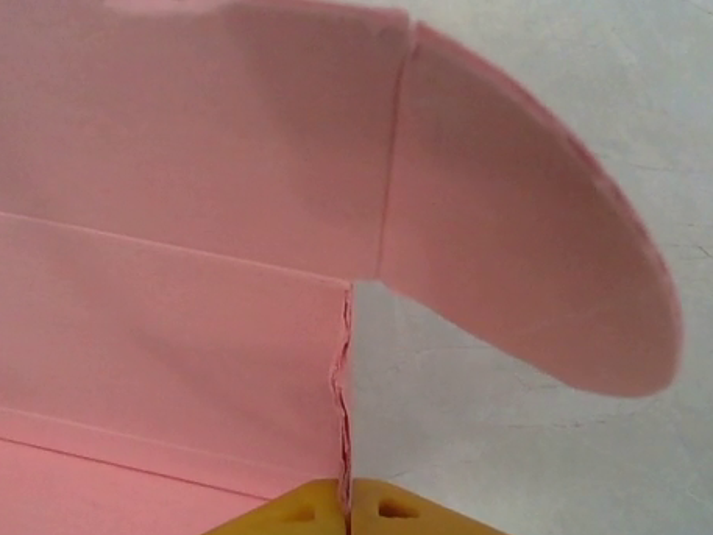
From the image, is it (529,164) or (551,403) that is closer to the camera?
(529,164)

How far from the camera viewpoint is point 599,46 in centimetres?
28.1

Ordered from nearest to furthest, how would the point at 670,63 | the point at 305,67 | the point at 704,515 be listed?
the point at 305,67, the point at 704,515, the point at 670,63

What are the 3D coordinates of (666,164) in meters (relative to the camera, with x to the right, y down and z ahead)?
(0.127, -0.042, 0.255)

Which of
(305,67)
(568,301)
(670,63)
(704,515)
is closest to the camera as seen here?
(305,67)

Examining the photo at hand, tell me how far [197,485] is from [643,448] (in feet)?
0.488

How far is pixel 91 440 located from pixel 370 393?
0.092 m

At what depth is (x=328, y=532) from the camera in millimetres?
73

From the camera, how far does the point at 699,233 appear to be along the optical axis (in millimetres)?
241

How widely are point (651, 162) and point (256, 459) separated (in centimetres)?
19.7

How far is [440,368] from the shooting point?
217 millimetres

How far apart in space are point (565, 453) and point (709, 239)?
0.342 ft

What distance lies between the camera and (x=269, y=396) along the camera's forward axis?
0.139 m

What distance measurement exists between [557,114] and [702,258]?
8.2 cm

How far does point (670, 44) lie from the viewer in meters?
0.282

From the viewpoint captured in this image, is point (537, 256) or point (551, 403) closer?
point (537, 256)

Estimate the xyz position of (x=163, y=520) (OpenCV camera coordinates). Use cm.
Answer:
(-6.1, 8.0, 19.0)

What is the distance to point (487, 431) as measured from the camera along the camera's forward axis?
208 millimetres

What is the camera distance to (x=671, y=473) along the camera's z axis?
203mm

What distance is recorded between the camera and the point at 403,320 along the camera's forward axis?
225mm

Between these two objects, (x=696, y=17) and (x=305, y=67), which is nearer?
(x=305, y=67)

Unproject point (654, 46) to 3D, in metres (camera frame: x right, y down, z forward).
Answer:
(0.134, -0.100, 0.281)

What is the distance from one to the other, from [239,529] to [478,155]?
5.5 centimetres
